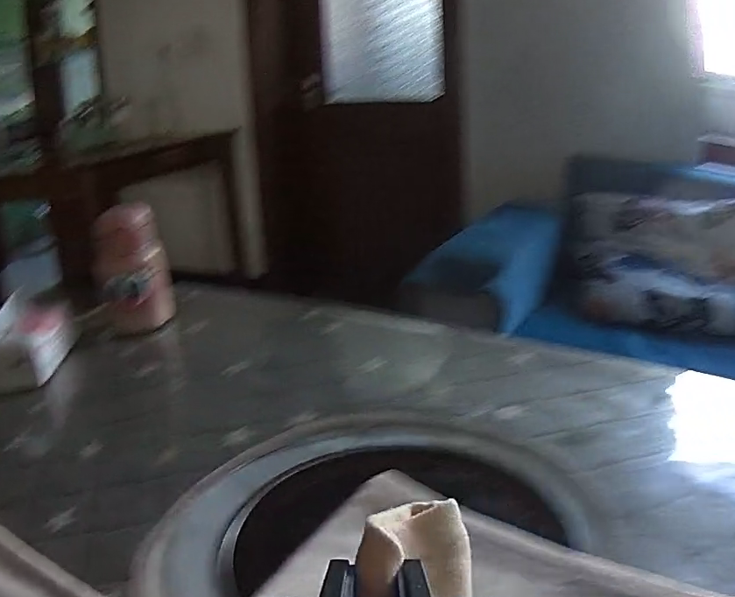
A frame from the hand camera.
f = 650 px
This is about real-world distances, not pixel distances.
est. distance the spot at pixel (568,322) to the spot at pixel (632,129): 0.77 meters
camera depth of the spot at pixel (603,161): 1.87 meters
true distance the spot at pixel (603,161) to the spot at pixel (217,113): 1.49 meters
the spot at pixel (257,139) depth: 2.49 meters
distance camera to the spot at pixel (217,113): 2.53 meters
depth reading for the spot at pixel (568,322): 1.55 meters
